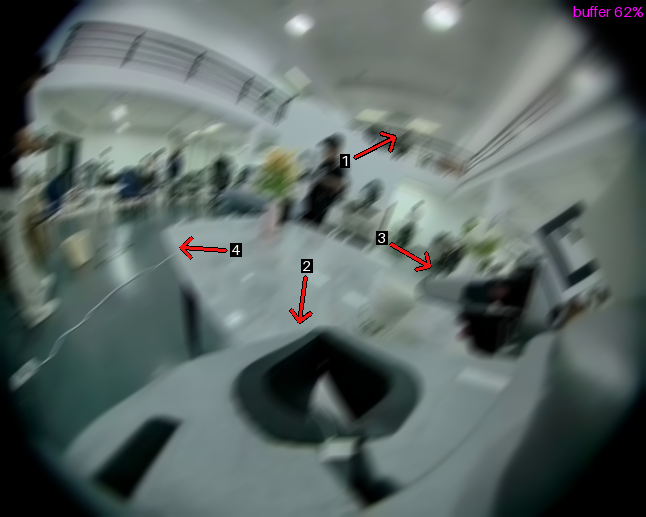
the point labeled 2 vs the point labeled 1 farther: point labeled 1
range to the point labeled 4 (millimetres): 276
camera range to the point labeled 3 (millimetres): 3570
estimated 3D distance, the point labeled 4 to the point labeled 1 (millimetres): 5227
